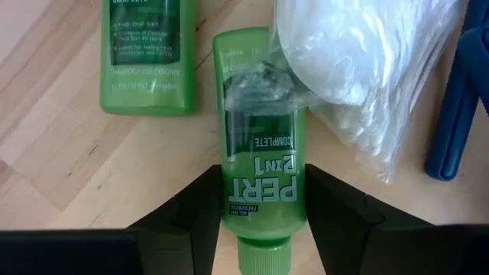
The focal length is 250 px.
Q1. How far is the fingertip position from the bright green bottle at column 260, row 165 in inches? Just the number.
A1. 1.0

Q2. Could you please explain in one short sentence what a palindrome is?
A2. A palindrome is a word or phrase that reads the same forwards and backwards.

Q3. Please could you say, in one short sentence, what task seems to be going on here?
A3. The gripper seems to be picking up or putting down a small bottle.

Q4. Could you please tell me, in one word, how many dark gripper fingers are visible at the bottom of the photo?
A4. Two

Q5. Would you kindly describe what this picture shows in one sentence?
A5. A dark gripper is positioned around a green Pert bottle on a light wooden surface, with another green container, a crinkly clear or whitish plastic item and a dark blue object nearby.

